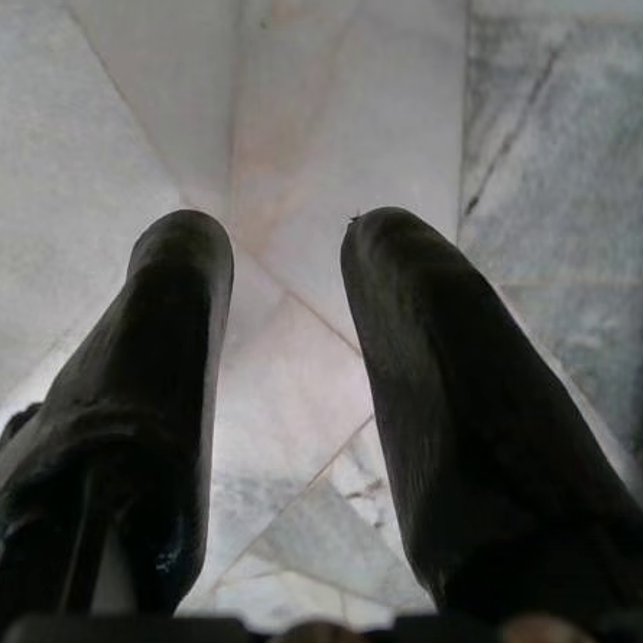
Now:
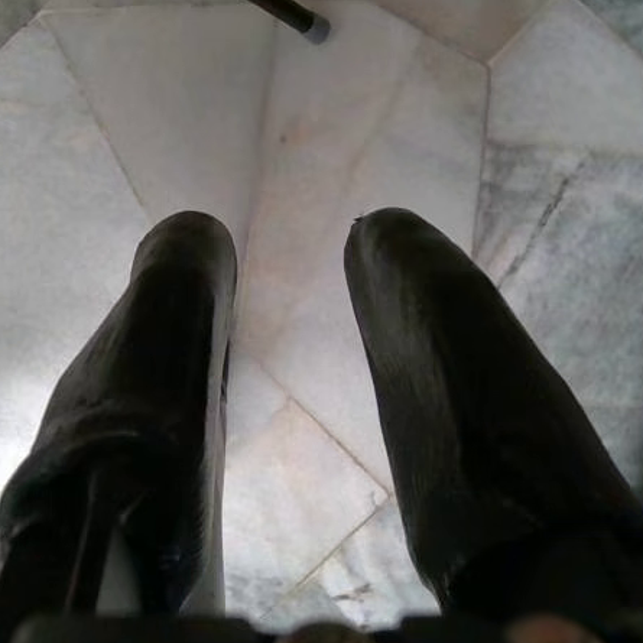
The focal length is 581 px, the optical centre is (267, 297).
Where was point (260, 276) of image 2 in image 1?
[250, 167]
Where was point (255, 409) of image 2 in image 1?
[253, 305]
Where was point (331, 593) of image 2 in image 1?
[343, 491]
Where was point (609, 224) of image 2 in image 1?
[600, 97]
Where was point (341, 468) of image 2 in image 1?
[345, 361]
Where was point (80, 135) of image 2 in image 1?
[56, 30]
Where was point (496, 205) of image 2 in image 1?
[484, 83]
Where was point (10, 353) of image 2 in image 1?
[0, 260]
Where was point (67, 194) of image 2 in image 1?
[47, 92]
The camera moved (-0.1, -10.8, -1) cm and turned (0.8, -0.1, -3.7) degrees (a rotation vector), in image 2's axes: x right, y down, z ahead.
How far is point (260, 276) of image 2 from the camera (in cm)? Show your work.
Match in image 1: (250, 167)
Lens distortion: small
Without the rotation = (250, 167) rotated by (-0.8, 0.1, 3.7) degrees = (259, 175)
Disparity in y = 175 - 276 = -101 px
Pixels from centre = 175 - 297 = -122 px
Depth = (focal length × move down - pixels from centre × move ahead) / disparity = (581 × (-10.8) - (-122) × (-1)) / (-101) = (-6274.8 - 122) / (-101) = -6396.8 / (-101) = 63.3 cm
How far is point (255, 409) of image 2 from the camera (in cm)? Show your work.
Match in image 1: (253, 305)
Lens distortion: small
Without the rotation = (253, 305) rotated by (-0.8, 0.1, 3.7) degrees = (253, 312)
Disparity in y = 312 - 409 = -97 px
Pixels from centre = 312 - 297 = 15 px
Depth = (focal length × move down - pixels from centre × move ahead) / disparity = (581 × (-10.8) - 15 × (-1)) / (-97) = (-6274.8 - (-15)) / (-97) = -6259.8 / (-97) = 64.5 cm
